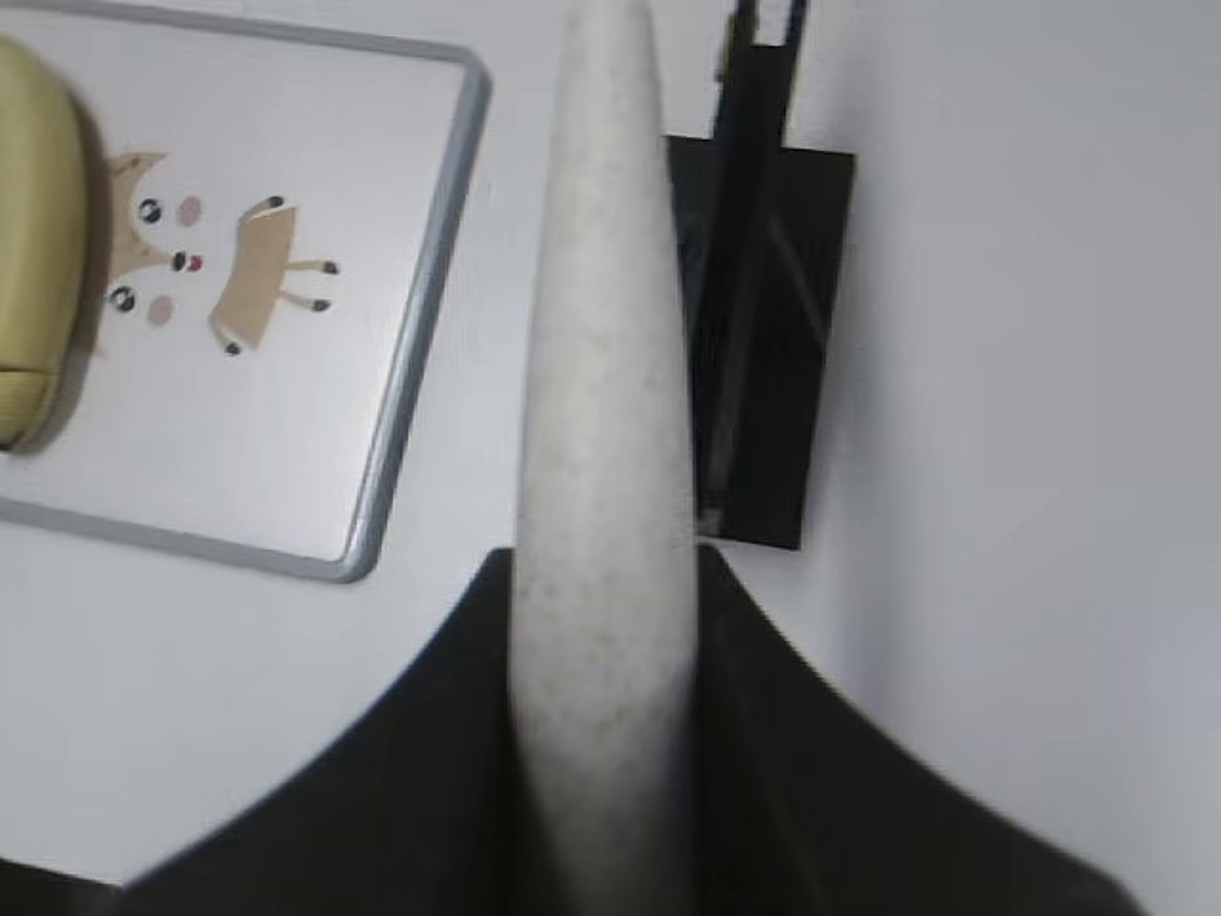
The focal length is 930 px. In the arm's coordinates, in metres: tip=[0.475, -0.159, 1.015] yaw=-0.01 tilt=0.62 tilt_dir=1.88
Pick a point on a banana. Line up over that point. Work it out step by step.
Banana: pixel (44, 220)
Spot straight below the gripper: (605, 619)
Error right in the image: about -0.261 m
Error up in the image: about 0.144 m
Image right, in the arm's axes = (cos(yaw), sin(yaw)) = (cos(-0.01), sin(-0.01)) = (1.000, -0.010)
Image up, in the arm's axes = (-sin(yaw), cos(yaw)) = (0.010, 1.000)
Move = error right * image right + error up * image up = -0.261 * (1.000, -0.010) + 0.144 * (0.010, 1.000) = (-0.260, 0.147) m
Goal = tip + move = (0.475, -0.159) + (-0.260, 0.147) = (0.215, -0.012) m
Distance to move = sqrt((-0.260)^2 + 0.147^2) = 0.299 m
Lined up before moving (within 0.02 m)? 0.299 >= 0.02, so no
